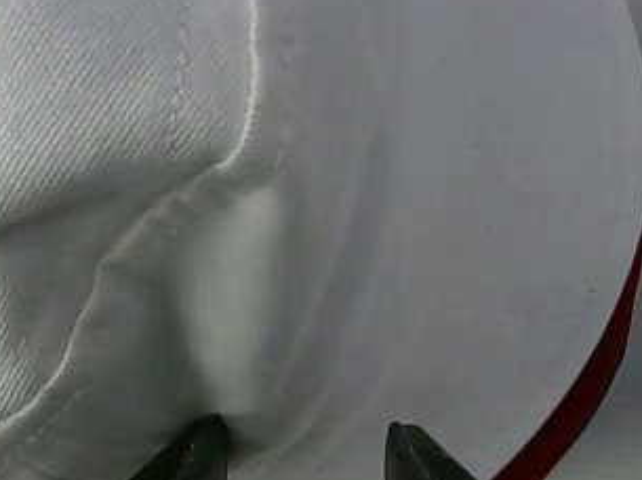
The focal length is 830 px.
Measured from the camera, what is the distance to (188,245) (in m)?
0.121

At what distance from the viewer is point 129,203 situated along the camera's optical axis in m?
0.113

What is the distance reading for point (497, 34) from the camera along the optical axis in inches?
6.71

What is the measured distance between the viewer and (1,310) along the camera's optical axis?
0.375ft

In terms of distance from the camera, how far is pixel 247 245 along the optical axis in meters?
0.121

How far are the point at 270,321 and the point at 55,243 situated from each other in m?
0.034

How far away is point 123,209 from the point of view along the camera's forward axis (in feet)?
0.374

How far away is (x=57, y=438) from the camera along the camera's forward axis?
0.123 meters

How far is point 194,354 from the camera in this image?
13.1cm

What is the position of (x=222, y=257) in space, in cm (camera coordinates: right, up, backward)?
(-1.5, -0.3, -12.2)

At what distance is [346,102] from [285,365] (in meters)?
0.043

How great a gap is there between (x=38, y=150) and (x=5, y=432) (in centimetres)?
4.2

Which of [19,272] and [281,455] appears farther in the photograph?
[281,455]

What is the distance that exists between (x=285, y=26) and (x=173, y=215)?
0.098 feet

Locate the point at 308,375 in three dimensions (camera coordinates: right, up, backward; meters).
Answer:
(-0.002, -0.024, -0.142)

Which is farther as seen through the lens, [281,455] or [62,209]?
[281,455]

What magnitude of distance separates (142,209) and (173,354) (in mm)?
27

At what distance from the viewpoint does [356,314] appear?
144 millimetres

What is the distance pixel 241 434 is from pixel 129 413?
22 mm

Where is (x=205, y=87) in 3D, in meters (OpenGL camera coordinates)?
(-0.015, 0.019, -0.109)
